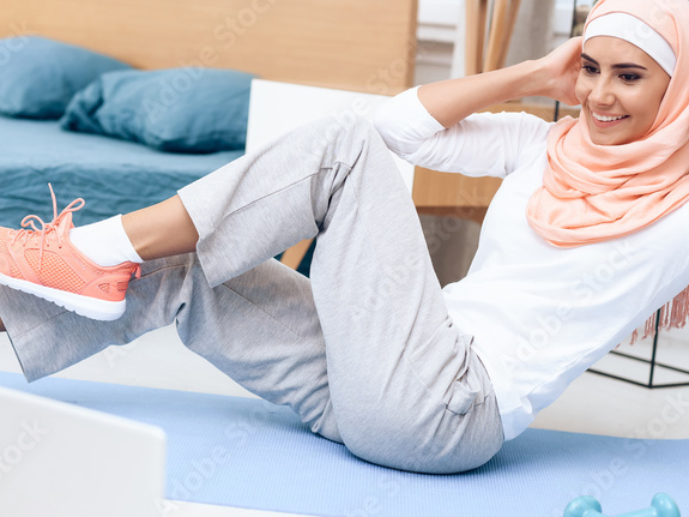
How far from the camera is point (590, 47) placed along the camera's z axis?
5.42 ft

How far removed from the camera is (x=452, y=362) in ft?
5.25

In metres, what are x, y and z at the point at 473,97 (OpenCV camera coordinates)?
(0.19, -0.24, 1.78)

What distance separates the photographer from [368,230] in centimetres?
159

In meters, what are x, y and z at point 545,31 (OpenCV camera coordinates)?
(0.53, -0.60, 3.12)

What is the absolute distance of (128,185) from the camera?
2.65m

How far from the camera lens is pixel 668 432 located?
2.20 m

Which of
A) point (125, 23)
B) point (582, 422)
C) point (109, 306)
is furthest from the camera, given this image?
point (125, 23)

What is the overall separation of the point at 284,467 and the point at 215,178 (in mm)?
441

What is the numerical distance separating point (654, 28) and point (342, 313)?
57cm

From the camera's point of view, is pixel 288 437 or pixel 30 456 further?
pixel 288 437

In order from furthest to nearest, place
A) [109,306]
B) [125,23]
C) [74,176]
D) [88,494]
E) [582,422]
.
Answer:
[125,23] > [74,176] > [582,422] > [109,306] > [88,494]

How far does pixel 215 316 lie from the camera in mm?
1671

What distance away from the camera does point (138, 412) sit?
1.85 meters

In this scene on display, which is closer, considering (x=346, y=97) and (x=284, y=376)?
(x=284, y=376)

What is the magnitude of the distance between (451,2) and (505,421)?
1.95m

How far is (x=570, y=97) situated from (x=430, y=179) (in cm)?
71

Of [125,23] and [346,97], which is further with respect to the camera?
[125,23]

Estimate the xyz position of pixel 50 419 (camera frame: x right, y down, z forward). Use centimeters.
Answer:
(-28, 15, 109)

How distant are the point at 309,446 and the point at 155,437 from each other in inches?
30.2

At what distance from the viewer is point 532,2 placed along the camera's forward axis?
311 centimetres

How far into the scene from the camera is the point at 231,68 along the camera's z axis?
3503 mm

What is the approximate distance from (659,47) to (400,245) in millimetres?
439
